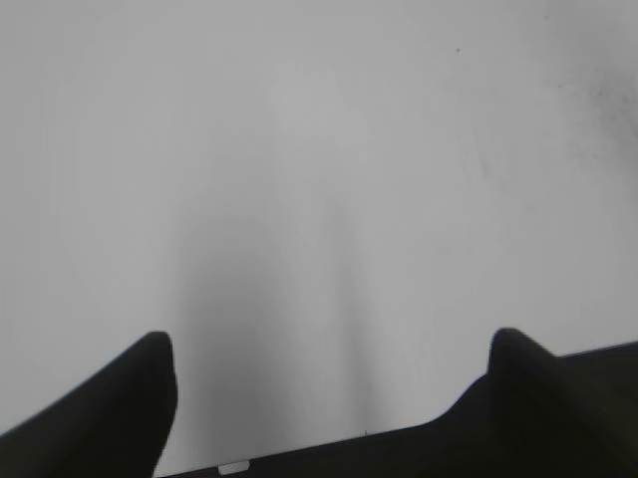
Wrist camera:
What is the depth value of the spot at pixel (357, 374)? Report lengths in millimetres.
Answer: 318
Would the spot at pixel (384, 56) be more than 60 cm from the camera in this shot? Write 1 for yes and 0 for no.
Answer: 0
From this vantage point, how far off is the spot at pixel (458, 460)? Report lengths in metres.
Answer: 0.283
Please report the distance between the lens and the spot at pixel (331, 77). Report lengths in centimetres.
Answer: 44.0
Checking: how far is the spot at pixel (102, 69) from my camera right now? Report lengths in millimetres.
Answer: 466
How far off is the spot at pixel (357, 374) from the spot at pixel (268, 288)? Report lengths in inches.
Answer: 3.4
